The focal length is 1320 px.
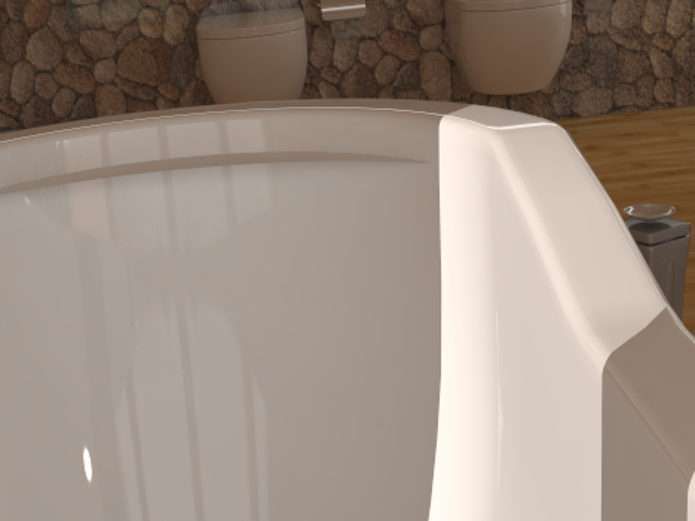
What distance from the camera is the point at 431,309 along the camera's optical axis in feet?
5.19

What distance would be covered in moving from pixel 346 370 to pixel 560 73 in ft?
11.1

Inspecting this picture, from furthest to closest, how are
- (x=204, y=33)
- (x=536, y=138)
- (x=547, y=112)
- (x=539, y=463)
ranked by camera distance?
1. (x=547, y=112)
2. (x=204, y=33)
3. (x=536, y=138)
4. (x=539, y=463)

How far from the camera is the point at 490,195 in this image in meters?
1.42

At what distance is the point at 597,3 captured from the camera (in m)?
4.66

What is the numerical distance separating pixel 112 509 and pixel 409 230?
52 centimetres

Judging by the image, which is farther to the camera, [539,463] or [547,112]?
[547,112]

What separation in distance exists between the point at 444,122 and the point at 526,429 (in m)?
0.38

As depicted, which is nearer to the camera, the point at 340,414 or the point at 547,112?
the point at 340,414

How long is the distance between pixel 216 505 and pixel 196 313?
0.24 m

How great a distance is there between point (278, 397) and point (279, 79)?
9.06 ft

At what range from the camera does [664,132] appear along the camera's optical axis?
4.56m

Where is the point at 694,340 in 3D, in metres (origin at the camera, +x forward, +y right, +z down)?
(1.07, 0.27, 0.06)

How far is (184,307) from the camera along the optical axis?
171cm

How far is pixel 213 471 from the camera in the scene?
1.71 m

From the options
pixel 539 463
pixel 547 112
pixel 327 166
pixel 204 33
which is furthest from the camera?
pixel 547 112

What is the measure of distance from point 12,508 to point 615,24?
3.69 m

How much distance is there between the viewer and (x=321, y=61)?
478 centimetres

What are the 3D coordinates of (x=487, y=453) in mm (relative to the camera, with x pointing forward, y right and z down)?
(1495, 151, 210)

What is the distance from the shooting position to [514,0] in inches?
168

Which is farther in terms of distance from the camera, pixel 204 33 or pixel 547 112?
pixel 547 112

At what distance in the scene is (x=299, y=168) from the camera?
1664 millimetres

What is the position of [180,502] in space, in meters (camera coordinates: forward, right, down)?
(1.70, -0.21, 0.31)
